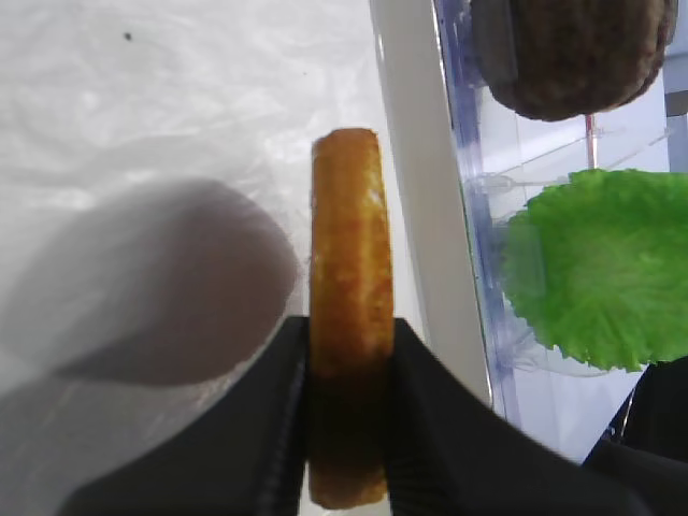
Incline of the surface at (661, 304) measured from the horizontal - 66°
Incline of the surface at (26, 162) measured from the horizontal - 0°
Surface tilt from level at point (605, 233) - 71°
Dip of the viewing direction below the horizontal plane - 47°
